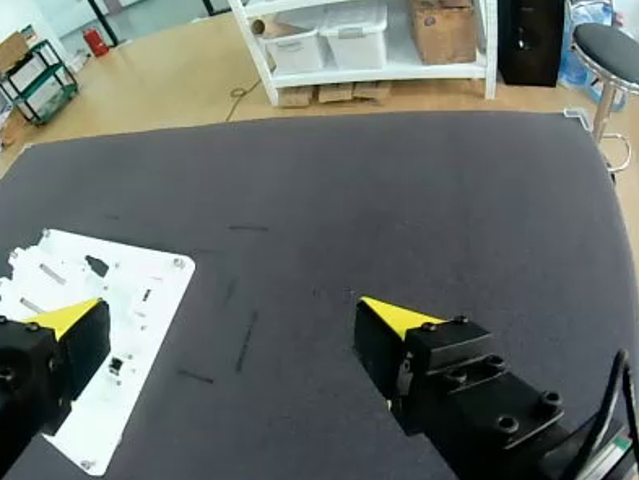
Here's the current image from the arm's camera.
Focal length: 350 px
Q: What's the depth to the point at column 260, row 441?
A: 24.2cm.
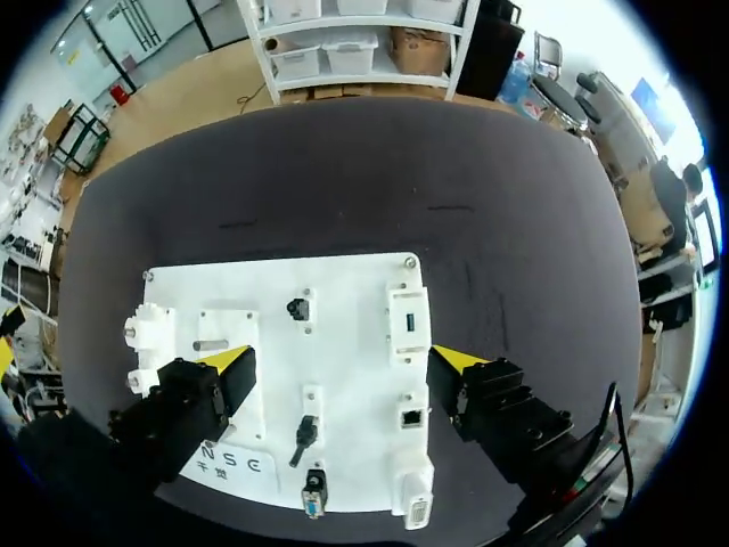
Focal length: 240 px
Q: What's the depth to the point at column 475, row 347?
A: 18.5cm.
